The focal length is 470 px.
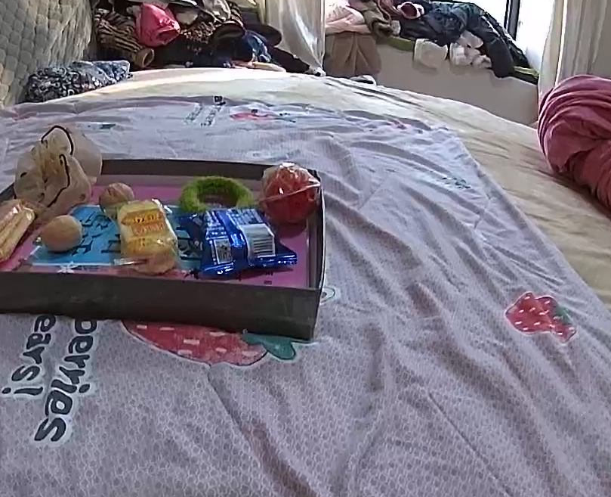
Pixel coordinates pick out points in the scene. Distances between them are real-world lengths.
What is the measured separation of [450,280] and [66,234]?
30.7 centimetres

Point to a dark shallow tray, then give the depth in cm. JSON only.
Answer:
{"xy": [117, 302], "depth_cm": 27.4}

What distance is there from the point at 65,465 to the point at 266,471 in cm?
9.0

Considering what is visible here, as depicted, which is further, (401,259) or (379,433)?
(401,259)

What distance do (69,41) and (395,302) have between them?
5.085ft

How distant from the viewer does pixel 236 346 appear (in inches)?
10.32

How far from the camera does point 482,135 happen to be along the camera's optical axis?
103.2 cm

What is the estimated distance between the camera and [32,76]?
114.7 cm

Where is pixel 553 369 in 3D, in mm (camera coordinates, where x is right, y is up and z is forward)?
(170, -68, 274)

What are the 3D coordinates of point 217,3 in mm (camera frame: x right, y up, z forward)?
(-333, 1155, 1906)

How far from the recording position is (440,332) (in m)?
0.288

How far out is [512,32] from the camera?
3.038 m

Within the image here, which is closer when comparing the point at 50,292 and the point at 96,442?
the point at 96,442

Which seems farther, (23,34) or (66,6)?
(66,6)

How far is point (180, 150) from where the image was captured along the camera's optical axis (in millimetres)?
566

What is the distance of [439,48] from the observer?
8.466 ft

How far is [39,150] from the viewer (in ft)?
1.358

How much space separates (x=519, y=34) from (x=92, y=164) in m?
3.520
